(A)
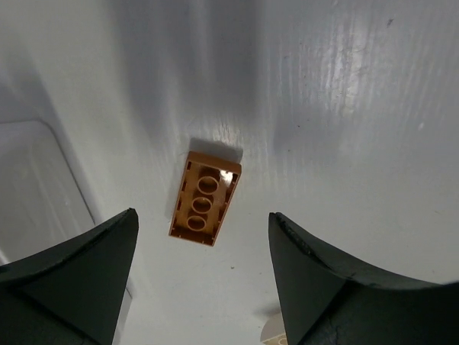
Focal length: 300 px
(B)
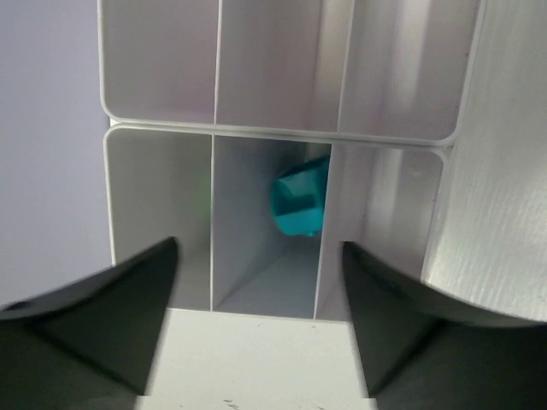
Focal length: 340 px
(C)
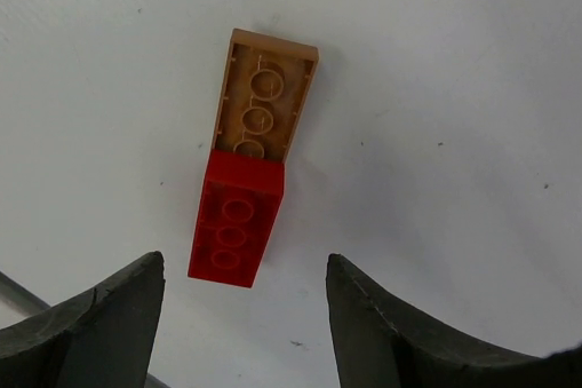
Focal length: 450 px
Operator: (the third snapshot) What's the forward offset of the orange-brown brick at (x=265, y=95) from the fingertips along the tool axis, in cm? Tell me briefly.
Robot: About 6.0 centimeters along the axis.
